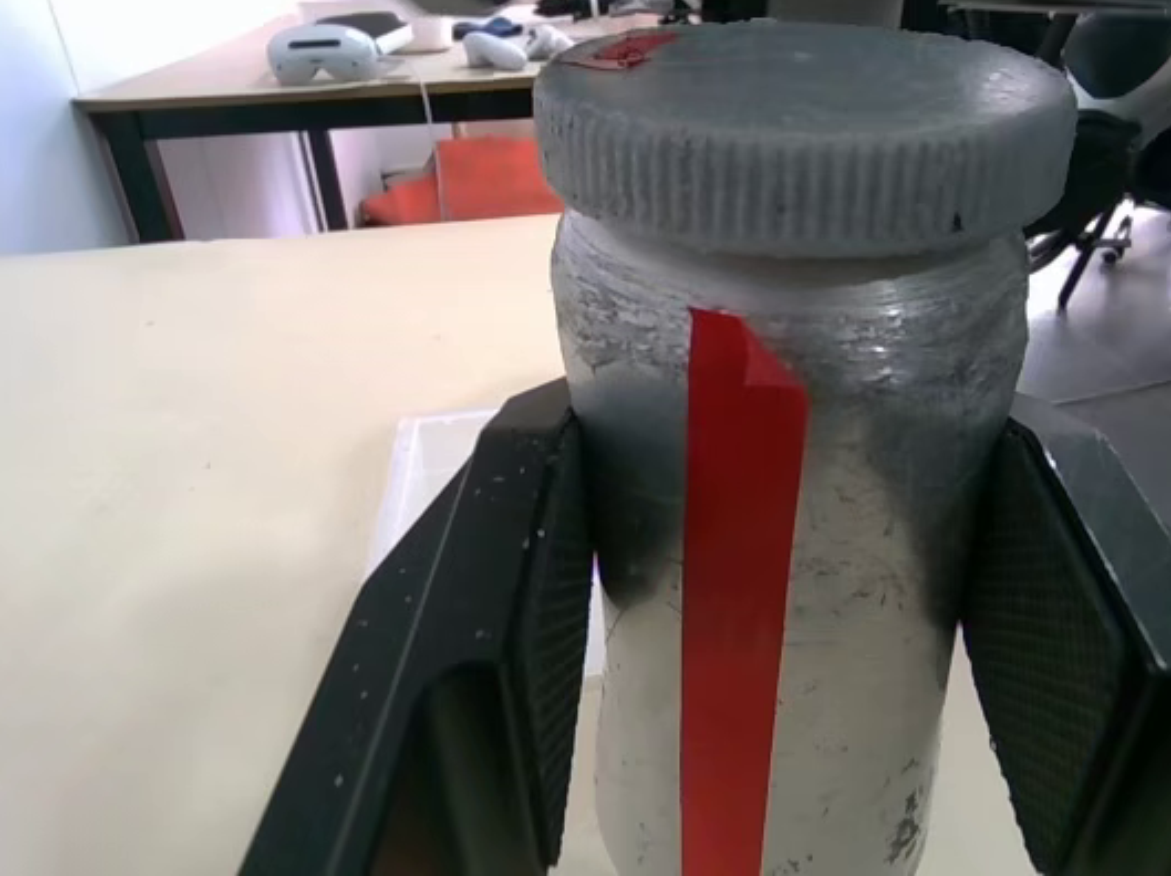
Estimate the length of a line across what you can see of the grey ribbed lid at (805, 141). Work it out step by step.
Real span ≈ 4.3 cm
Edges: (536, 125), (1067, 158)
Span in the image = √((1067 - 536)² + (158 - 125)²) = 532 px
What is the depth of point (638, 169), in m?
0.064
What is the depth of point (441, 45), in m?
1.192
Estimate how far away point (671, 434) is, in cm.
7.2
